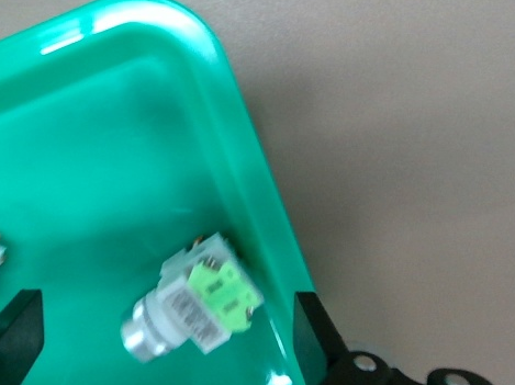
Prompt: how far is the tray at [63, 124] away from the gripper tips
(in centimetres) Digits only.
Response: 9.4

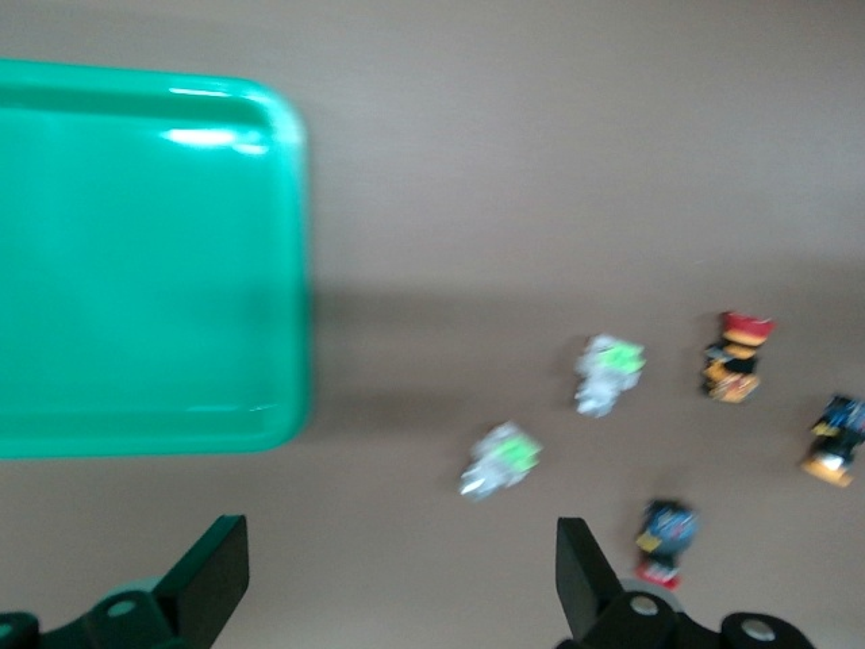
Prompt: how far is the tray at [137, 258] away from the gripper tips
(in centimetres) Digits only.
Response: 32.6

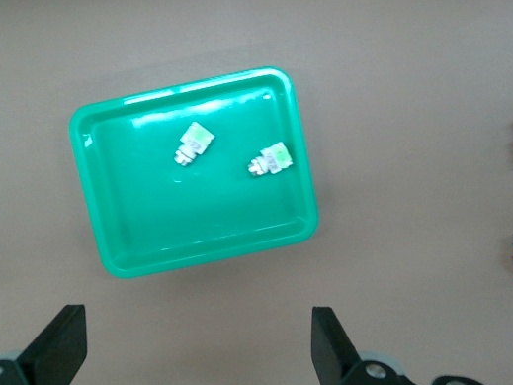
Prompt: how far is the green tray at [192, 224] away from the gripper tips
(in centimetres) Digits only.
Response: 43.8

